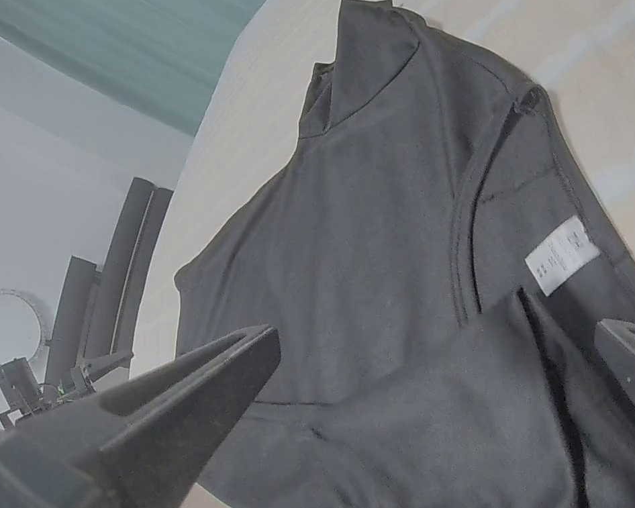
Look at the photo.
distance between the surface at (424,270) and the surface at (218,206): 48.3 centimeters
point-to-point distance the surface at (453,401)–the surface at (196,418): 11.6 centimeters
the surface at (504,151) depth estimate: 15.2 centimeters
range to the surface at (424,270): 18.6 centimeters
